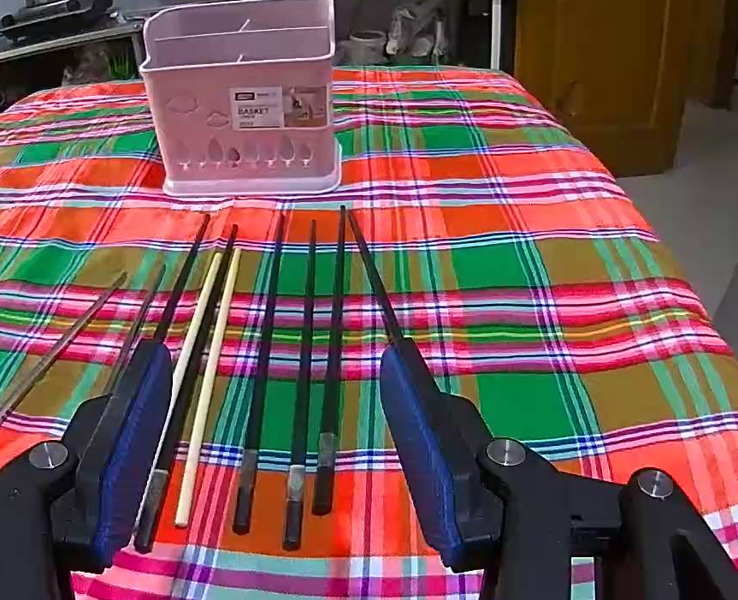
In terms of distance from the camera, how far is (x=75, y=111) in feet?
1.940

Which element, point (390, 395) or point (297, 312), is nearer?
point (390, 395)

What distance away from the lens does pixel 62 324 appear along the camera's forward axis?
0.285 m

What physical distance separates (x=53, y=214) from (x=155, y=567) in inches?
12.49

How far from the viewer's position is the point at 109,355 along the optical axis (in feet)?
0.879

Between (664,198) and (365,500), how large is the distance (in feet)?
6.741

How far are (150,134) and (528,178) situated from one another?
35.9 cm

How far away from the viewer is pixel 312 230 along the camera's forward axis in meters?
0.361

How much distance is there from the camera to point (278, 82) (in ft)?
1.142

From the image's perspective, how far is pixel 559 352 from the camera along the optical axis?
27.6 cm

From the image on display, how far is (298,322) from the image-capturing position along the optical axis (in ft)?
0.968

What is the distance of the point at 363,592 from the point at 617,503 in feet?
0.430

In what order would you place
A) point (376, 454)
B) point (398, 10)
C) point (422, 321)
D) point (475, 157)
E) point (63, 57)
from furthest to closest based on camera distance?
point (398, 10)
point (63, 57)
point (475, 157)
point (422, 321)
point (376, 454)

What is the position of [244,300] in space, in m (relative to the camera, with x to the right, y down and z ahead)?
(-0.074, 0.001, 0.307)

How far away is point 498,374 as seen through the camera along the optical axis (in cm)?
26.1

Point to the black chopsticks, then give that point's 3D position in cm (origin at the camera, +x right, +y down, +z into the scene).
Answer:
[302,374], at (-3.3, 3.8, 26.4)

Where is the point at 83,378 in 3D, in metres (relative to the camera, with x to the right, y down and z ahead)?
(-0.151, 0.047, 0.254)

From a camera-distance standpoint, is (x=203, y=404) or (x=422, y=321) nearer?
(x=203, y=404)
